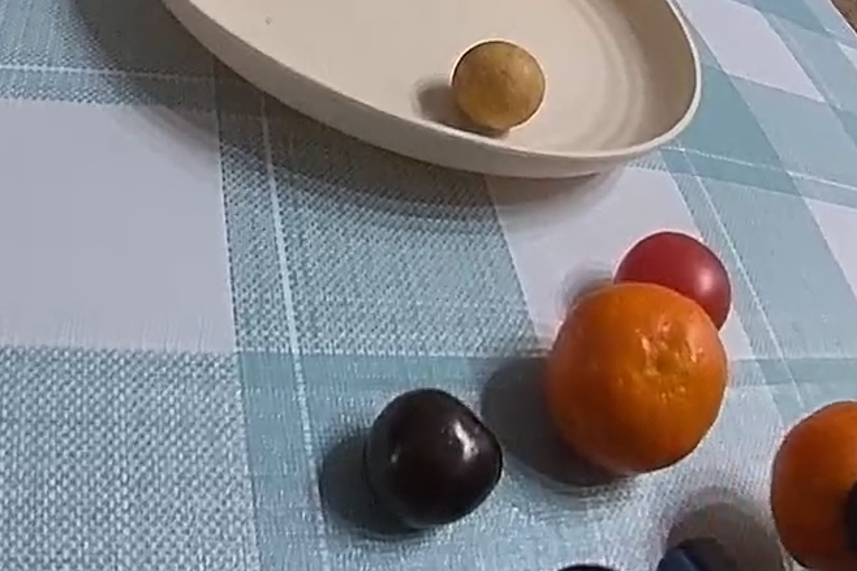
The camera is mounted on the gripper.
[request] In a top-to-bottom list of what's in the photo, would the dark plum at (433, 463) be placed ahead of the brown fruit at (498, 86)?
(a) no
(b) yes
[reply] (a) no
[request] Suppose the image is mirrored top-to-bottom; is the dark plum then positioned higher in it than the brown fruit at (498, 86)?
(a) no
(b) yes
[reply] (b) yes
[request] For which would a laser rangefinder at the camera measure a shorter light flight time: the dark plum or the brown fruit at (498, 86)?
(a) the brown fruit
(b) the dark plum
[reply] (b) the dark plum
